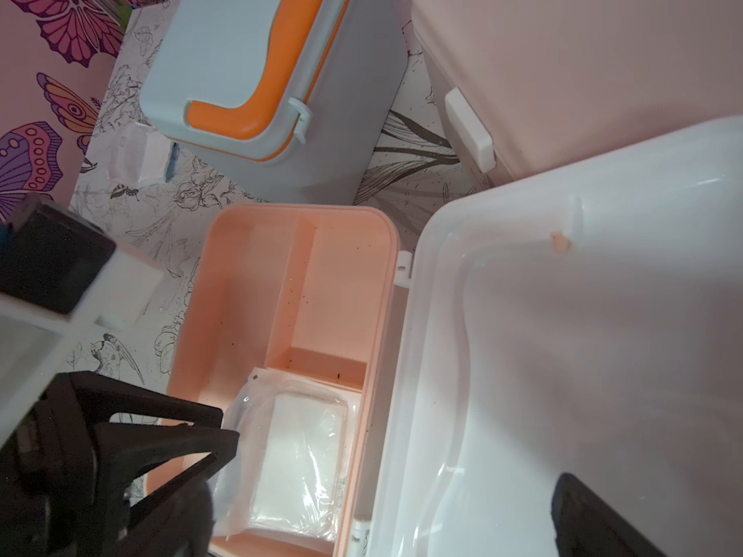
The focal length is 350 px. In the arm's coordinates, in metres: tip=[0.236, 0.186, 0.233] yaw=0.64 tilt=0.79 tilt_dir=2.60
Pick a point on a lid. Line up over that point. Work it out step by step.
Lid: pixel (707, 56)
Where the gripper would land: (447, 448)
Gap right in the picture ≈ 0.130 m
Gap up in the picture ≈ 0.166 m
Picture right, in the arm's axes = (cos(yaw), sin(yaw)) = (cos(0.64), sin(0.64)) = (0.802, 0.597)
Picture up, in the arm's axes = (-sin(yaw), cos(yaw)) = (-0.597, 0.802)
Move = gap right × picture right + gap up × picture up = 0.130 × (0.802, 0.597) + 0.166 × (-0.597, 0.802) = (0.005, 0.211) m
New position = tip + move = (0.236, 0.186) + (0.005, 0.211) = (0.241, 0.397) m
Length of the move = √(0.005² + 0.211²) = 0.211 m
Lined up already (within 0.02 m)? 0.211 ≥ 0.02, so no
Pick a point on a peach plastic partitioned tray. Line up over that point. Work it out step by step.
Peach plastic partitioned tray: pixel (291, 295)
Where the gripper would land: (447, 448)
Gap right in the picture ≈ -0.111 m
Gap up in the picture ≈ 0.092 m
Picture right, in the arm's axes = (cos(yaw), sin(yaw)) = (cos(0.64), sin(0.64)) = (0.802, 0.597)
Picture up, in the arm's axes = (-sin(yaw), cos(yaw)) = (-0.597, 0.802)
Move = gap right × picture right + gap up × picture up = -0.111 × (0.802, 0.597) + 0.092 × (-0.597, 0.802) = (-0.144, 0.008) m
New position = tip + move = (0.236, 0.186) + (-0.144, 0.008) = (0.092, 0.194) m
Length of the move = √((-0.144)² + 0.008²) = 0.144 m
Lined up already (within 0.02 m)? 0.144 ≥ 0.02, so no
